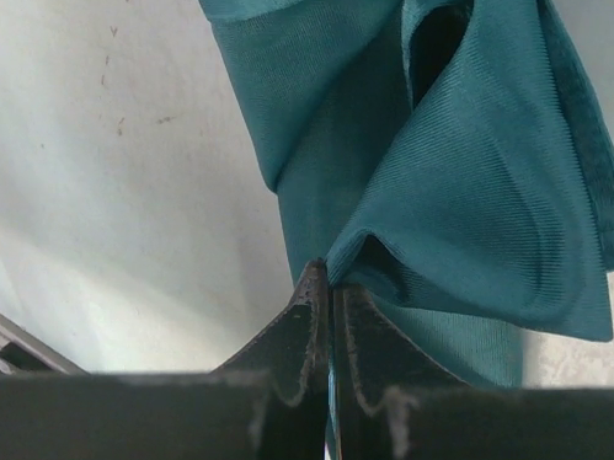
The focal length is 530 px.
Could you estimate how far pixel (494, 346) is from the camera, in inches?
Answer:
6.8 inches, roughly.
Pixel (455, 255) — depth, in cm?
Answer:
About 13.2 centimeters.
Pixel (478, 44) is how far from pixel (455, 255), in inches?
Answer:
~2.0 inches
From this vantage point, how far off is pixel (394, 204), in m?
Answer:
Maybe 0.131 meters.
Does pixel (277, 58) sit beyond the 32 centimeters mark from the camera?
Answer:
no
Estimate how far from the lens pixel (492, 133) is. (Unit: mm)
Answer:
It's roughly 120 millimeters from the lens.
